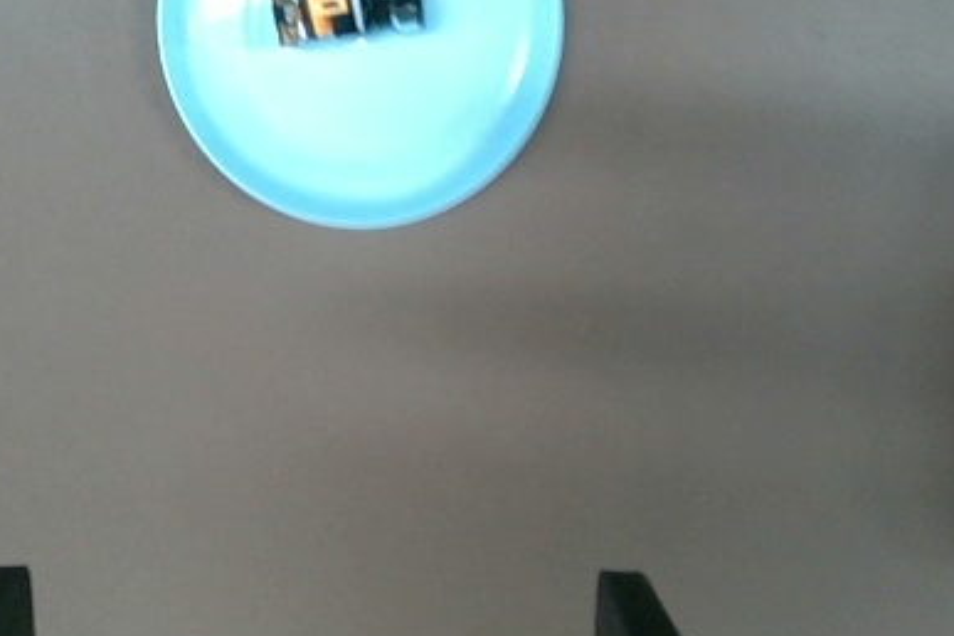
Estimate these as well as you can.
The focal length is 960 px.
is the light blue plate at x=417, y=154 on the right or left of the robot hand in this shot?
right
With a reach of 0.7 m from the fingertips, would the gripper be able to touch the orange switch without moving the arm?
yes
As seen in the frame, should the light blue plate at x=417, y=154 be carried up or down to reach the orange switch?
up
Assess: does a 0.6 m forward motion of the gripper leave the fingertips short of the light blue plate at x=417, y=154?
no
